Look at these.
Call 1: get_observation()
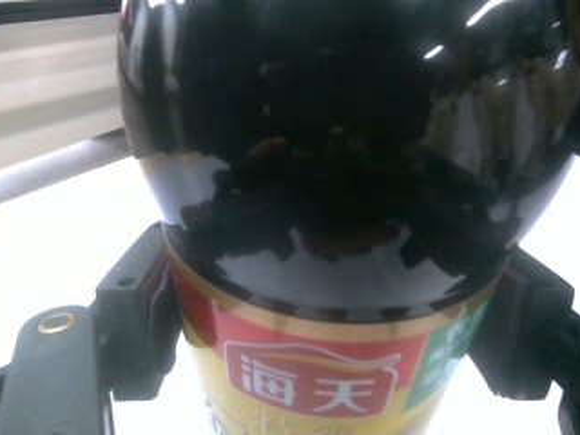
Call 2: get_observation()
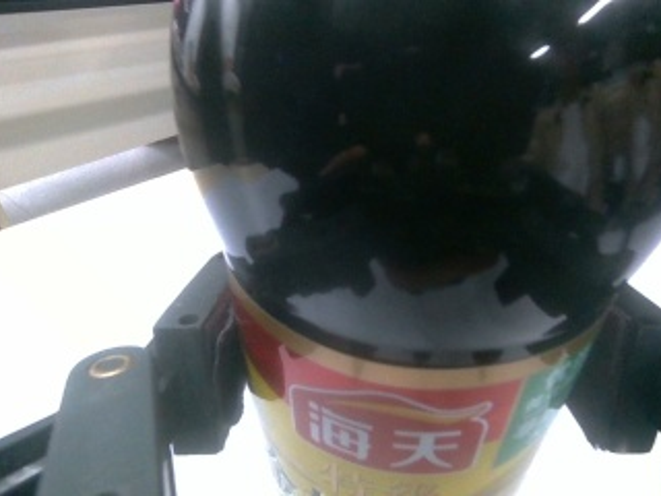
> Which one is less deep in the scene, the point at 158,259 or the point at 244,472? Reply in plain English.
The point at 244,472, by the look of it.
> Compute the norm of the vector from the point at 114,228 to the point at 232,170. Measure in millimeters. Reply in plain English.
Straight line: 327 mm.
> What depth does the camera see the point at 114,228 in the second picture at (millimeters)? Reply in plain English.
Roughly 342 mm.
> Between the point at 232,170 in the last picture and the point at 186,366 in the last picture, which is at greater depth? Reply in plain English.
The point at 186,366 in the last picture is the farther one.
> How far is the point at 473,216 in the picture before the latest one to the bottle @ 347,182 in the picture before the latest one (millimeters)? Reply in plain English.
approx 17 mm
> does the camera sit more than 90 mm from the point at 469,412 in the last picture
No
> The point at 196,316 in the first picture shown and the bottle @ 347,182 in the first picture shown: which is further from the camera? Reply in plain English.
The point at 196,316 in the first picture shown is deeper.
